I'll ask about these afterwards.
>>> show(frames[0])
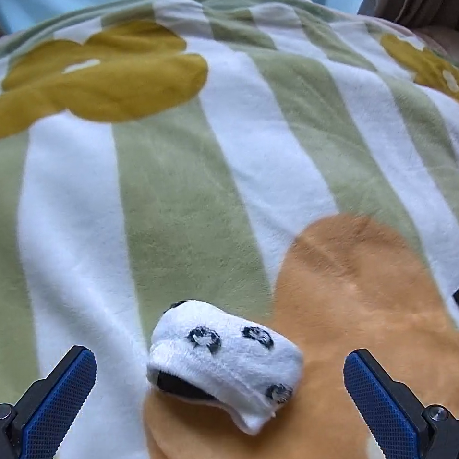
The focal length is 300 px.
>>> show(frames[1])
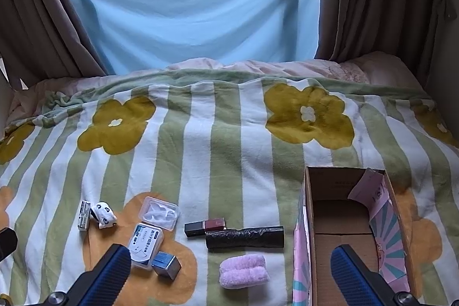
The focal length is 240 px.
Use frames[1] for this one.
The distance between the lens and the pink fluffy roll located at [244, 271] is 36.3cm.
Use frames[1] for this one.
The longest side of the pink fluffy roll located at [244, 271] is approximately 7.7cm.
